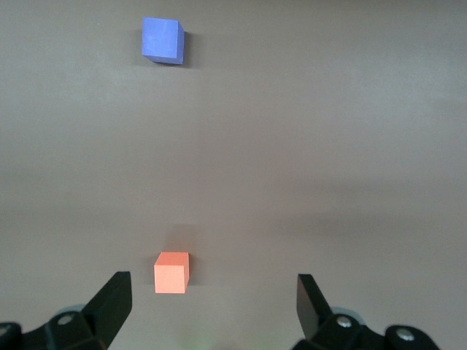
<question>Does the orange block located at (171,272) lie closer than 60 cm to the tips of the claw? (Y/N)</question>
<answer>Y</answer>
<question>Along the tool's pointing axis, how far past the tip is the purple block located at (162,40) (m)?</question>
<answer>That'd be 0.338 m.</answer>
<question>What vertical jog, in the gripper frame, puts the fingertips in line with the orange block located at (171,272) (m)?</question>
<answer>You'd move 0.178 m down.</answer>
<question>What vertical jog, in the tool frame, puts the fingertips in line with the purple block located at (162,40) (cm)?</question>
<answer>Go 25.0 cm up.</answer>
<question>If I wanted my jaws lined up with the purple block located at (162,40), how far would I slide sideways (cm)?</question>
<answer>My estimate is 10.8 cm to the left.</answer>
